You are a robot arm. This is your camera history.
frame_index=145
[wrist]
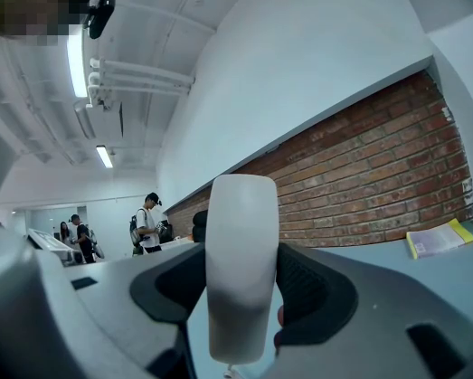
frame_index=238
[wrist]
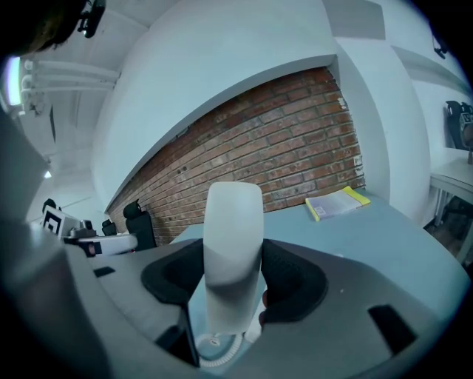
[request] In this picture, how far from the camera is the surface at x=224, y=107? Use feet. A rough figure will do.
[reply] ~2 feet
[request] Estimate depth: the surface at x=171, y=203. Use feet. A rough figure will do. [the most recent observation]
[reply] ~3 feet
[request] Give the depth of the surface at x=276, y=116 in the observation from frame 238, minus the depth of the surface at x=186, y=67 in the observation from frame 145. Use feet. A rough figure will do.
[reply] -3 feet
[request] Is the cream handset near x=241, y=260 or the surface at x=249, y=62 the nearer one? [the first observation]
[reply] The cream handset near x=241, y=260
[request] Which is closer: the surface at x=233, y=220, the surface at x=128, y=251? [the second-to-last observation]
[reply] The surface at x=233, y=220
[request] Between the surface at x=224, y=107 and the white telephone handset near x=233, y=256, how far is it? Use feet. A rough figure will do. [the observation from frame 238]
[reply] ~2 feet
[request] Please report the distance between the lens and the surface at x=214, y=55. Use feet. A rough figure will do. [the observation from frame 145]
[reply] ~3 feet
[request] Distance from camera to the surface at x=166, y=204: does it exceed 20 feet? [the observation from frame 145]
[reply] No
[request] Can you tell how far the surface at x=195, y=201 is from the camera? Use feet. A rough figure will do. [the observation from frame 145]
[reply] ~7 feet
